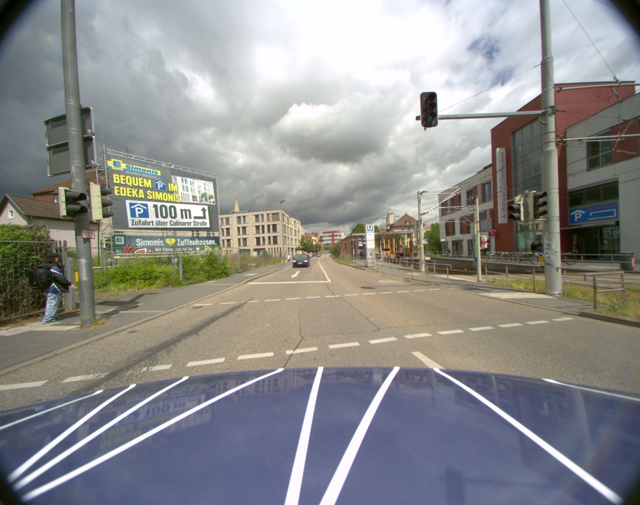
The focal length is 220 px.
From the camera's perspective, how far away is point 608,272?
43.3ft

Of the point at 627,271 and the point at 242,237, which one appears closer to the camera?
the point at 627,271

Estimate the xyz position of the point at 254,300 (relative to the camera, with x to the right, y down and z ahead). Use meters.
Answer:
(-2.48, 1.67, 8.33)

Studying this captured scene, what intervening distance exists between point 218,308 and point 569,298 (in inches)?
430

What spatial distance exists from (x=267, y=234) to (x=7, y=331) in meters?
61.5

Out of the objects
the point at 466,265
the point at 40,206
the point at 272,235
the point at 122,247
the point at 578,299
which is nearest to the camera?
the point at 578,299

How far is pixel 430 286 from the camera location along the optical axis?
33.8ft

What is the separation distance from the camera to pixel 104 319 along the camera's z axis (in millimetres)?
5999

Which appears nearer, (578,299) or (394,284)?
(578,299)

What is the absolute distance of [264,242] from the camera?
66280mm

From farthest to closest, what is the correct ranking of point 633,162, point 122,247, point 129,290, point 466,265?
point 466,265
point 633,162
point 122,247
point 129,290

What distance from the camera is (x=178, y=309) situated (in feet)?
22.9

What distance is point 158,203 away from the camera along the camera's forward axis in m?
13.8

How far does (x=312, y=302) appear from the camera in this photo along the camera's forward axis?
7.64 metres

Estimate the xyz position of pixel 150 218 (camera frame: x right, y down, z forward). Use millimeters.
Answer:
(-10261, -2214, 13476)

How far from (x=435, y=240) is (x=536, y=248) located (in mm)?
40627

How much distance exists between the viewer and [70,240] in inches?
184

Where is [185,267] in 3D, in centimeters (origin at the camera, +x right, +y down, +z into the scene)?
(-713, 66, 1180)

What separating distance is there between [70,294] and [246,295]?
4.91 meters

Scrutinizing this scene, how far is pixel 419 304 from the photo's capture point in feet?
23.2

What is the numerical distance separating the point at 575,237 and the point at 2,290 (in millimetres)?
38898

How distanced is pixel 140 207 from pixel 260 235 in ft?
176

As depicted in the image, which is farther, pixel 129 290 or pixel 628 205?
pixel 628 205
